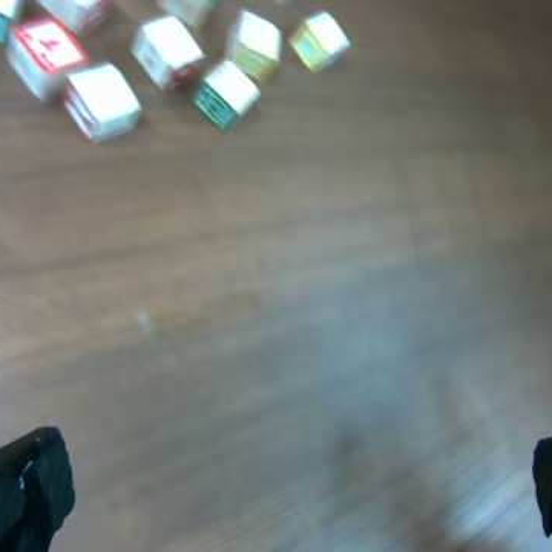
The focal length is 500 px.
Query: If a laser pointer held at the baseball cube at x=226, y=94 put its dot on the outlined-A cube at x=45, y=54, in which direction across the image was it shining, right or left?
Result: left
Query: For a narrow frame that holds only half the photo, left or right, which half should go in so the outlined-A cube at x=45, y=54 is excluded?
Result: right
